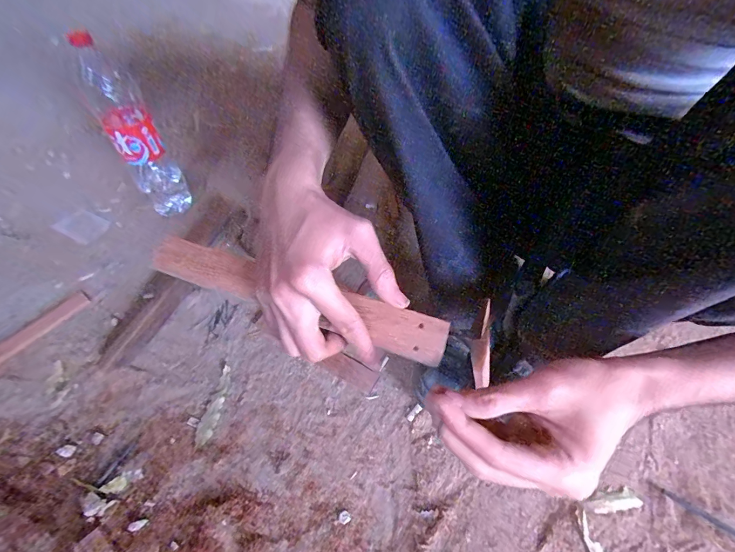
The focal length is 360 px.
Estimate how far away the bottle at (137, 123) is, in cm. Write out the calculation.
Edges: (77, 29), (178, 214)
Real size ≈ 40.6 cm
Size in pixels = √((178 - 77)² + (214 - 29)²) = 211 px
Distance from the camera = focal length · real size / size in pixels = 360 · 40.6 / 211 = 69.3 cm
